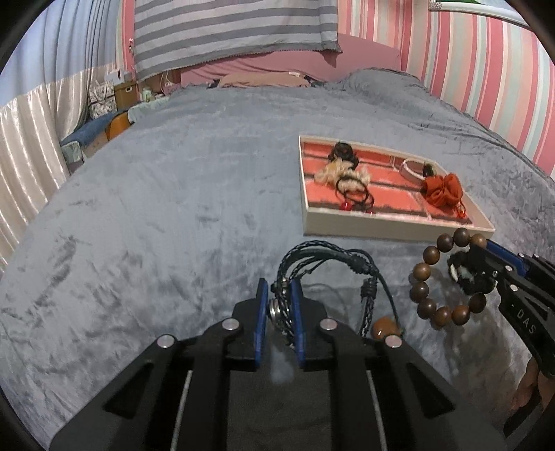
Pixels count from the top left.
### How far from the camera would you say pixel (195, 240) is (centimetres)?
Somewhere near 22.8 cm.

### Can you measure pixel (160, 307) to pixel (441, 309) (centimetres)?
Approximately 26.6 cm.

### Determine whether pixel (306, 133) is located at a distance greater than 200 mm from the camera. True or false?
true

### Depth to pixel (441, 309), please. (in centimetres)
It's roughly 14.9 cm from the lens.

